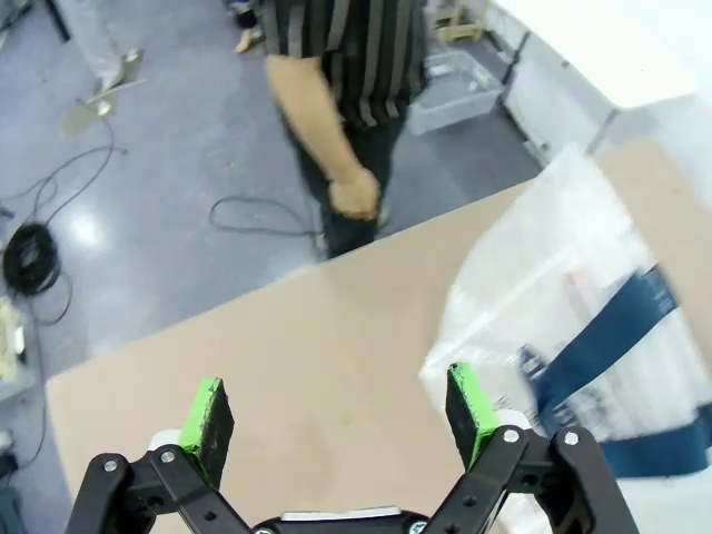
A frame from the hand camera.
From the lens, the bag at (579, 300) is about 29.6 cm away.
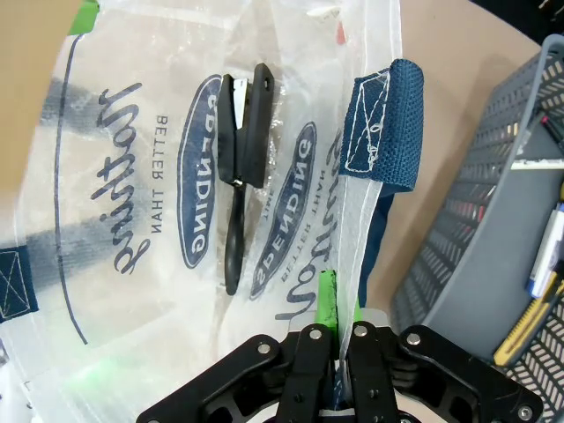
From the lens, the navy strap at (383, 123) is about 10.9 cm away.
